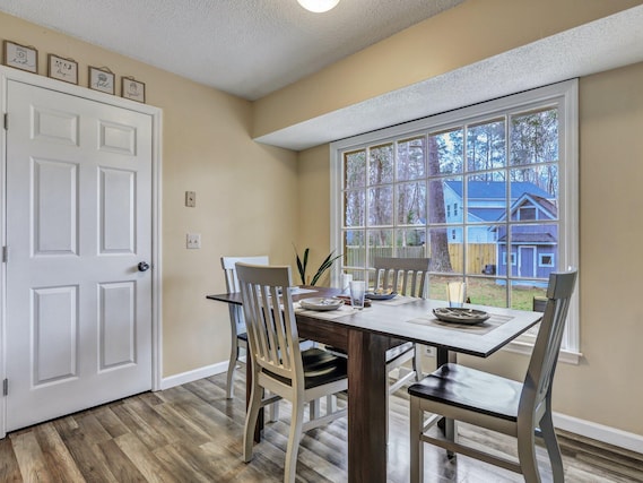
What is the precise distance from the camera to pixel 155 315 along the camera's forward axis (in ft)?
8.47

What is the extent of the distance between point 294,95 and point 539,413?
8.60 feet

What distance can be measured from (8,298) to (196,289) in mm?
1151

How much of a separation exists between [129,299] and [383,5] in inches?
97.9

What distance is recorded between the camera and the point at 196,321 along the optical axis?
2.83 meters

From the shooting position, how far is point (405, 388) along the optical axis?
2543 mm

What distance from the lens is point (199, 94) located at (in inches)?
113

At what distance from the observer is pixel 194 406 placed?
7.67ft

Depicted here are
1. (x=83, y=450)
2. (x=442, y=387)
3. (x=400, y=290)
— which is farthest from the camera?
(x=400, y=290)

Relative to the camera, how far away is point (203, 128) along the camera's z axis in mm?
2892

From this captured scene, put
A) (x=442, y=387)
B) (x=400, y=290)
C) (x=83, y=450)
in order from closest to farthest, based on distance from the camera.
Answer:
(x=442, y=387) → (x=83, y=450) → (x=400, y=290)

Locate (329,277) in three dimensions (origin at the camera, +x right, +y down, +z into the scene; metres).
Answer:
(0.08, 0.36, 3.44)

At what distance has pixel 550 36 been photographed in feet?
5.40

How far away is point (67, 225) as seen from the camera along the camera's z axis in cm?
220

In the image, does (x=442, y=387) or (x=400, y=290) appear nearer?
(x=442, y=387)

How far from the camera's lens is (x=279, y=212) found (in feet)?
11.5

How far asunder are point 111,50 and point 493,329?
9.40 ft

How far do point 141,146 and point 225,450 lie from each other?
2.09m

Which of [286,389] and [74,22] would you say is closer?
[286,389]

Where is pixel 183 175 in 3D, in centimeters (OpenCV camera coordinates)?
(-110, -52, 275)

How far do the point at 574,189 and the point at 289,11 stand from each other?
76.4 inches

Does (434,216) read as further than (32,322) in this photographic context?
Yes

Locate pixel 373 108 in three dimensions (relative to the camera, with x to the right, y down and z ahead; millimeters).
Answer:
(371, -956, 2489)
